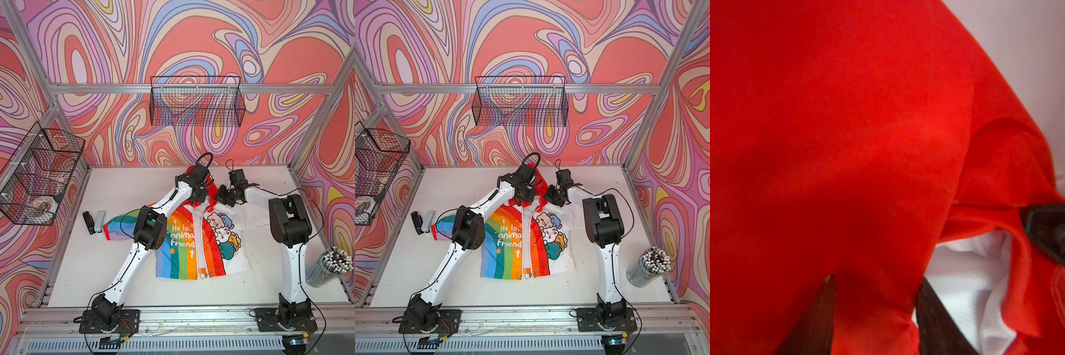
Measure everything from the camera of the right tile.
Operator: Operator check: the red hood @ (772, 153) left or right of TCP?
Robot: Left, judging by the image.
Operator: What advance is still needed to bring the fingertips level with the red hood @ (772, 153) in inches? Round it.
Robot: About 1 inch along the axis.
